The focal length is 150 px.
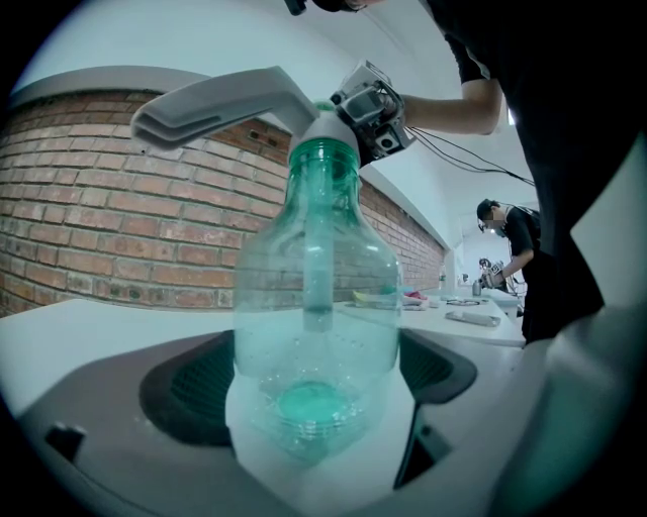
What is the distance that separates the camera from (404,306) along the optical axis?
525 mm

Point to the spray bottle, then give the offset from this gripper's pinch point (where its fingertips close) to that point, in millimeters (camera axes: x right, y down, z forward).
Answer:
[315,302], offset (-12, -30, -31)

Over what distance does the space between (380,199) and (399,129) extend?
847 mm

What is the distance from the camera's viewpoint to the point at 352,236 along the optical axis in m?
0.087

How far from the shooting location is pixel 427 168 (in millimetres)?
1381

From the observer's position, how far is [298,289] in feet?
0.259

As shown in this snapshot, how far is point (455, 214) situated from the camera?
2.253 meters

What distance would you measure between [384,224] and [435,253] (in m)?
1.510

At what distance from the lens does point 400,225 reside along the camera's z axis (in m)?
1.130

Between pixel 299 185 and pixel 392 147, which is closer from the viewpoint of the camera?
pixel 299 185

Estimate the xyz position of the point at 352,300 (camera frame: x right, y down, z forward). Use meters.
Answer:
(0.016, 0.023, 0.081)

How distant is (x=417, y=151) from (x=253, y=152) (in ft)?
5.324

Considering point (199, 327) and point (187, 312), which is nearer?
point (199, 327)

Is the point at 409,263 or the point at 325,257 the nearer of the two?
the point at 325,257

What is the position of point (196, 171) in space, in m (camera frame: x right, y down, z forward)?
(-0.372, -0.259, 0.334)

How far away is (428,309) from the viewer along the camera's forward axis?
492 mm

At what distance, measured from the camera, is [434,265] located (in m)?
1.836

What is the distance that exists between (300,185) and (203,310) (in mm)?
431
